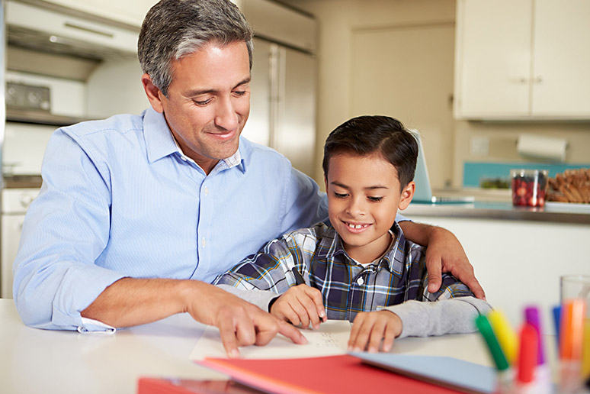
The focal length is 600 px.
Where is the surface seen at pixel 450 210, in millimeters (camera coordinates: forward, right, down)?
(2083, 541, 47)

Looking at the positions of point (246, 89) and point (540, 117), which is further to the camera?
point (540, 117)

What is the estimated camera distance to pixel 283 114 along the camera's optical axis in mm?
4785

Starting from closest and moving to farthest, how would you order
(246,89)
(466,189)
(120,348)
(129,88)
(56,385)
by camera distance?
(56,385), (120,348), (246,89), (129,88), (466,189)

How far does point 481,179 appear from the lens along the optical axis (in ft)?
15.1

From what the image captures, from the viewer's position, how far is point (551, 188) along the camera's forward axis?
234 centimetres

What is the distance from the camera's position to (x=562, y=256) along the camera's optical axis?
6.33 feet

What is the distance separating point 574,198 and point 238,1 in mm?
2665

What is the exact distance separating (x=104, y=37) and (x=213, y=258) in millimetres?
2377

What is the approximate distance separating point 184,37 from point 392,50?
4.36 m

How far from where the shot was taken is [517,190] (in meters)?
2.25

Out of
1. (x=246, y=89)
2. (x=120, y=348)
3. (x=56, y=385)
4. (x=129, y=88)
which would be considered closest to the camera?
(x=56, y=385)

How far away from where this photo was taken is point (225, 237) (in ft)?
4.21

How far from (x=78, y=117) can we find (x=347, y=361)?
2.99 metres

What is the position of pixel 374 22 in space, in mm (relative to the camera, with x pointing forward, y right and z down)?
(5188, 693, -1515)

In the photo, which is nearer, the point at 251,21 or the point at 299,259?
the point at 299,259

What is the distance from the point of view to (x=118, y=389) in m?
0.67

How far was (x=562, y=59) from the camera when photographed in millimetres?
3965

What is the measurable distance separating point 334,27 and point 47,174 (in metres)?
4.58

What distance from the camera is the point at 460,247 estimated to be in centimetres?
119

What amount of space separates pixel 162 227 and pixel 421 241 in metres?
0.56

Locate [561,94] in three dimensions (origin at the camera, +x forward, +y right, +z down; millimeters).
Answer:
(3972, 1771, -682)
